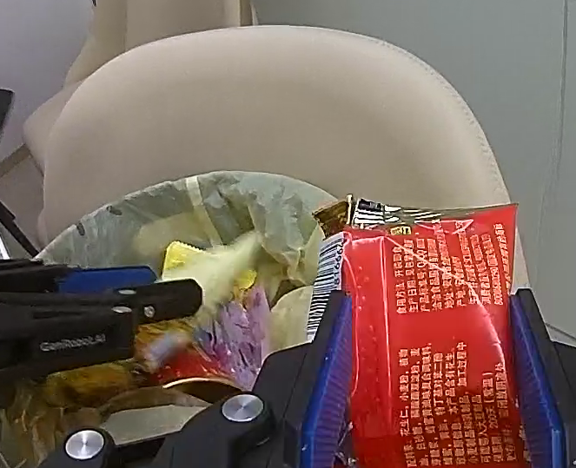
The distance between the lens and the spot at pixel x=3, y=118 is 7.0 inches.
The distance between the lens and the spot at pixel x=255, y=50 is 13.2 inches.
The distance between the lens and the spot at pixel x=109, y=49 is 58.1 inches.
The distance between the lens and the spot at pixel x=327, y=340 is 4.0 inches.
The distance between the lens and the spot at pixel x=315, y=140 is 13.0 inches.
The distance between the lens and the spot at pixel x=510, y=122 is 30.2 inches.
